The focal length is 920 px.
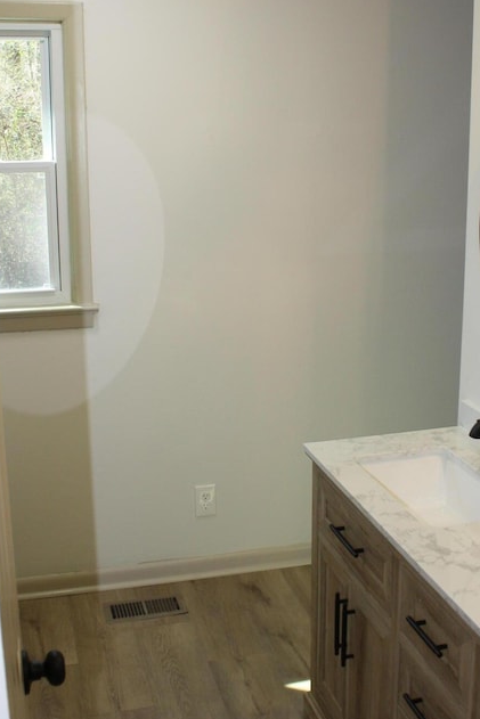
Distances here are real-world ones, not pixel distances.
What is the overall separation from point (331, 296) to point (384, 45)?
1.01m

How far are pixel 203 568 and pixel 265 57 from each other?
80.5 inches

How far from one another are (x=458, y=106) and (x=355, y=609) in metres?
2.16

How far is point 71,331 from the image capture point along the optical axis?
3.49 meters

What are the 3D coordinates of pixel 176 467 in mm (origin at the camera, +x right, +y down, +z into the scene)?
(-254, 432, 3713)

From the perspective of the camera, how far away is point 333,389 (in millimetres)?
3790

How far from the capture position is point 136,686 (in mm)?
3096

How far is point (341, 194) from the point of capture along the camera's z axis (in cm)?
362

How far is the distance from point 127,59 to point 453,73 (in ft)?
4.27

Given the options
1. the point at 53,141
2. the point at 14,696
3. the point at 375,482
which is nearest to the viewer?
the point at 14,696

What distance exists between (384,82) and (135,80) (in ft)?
3.21

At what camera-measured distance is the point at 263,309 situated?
365cm

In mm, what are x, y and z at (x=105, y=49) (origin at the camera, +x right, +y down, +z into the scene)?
(-483, -1114, 3304)

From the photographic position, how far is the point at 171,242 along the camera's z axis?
351cm

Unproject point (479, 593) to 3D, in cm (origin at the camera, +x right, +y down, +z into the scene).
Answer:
(49, 48, 187)

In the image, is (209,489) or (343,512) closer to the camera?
(343,512)

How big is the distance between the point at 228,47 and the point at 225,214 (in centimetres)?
62

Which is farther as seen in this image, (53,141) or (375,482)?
(53,141)

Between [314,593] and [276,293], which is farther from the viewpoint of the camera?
[276,293]

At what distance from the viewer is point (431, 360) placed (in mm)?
3867

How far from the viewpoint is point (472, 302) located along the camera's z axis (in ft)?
9.07

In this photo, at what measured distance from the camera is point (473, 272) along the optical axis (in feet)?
9.00

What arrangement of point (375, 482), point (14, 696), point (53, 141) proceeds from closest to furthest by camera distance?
point (14, 696)
point (375, 482)
point (53, 141)
